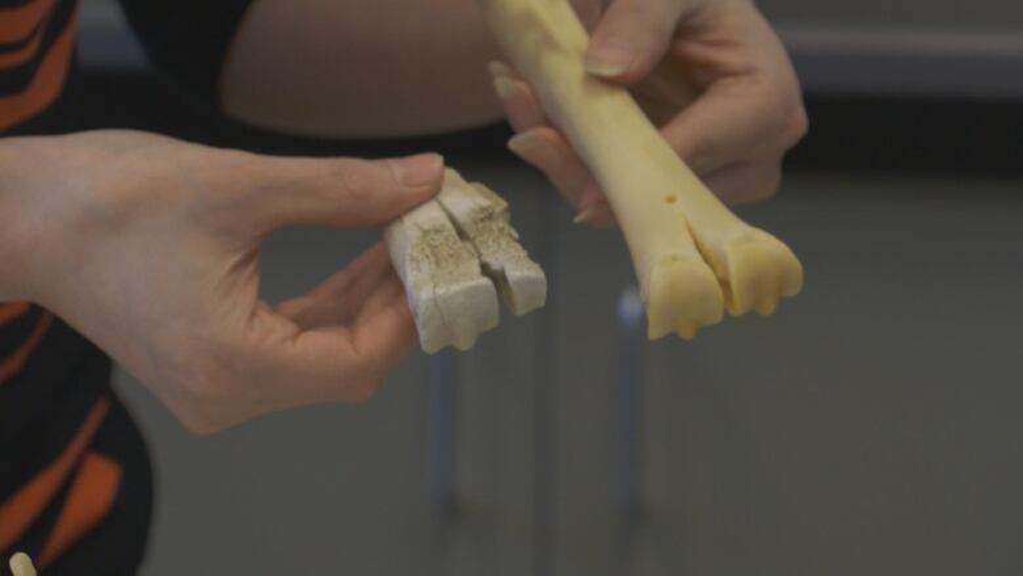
camera depth of the white bone fragment at (441,280) ... 73 centimeters.
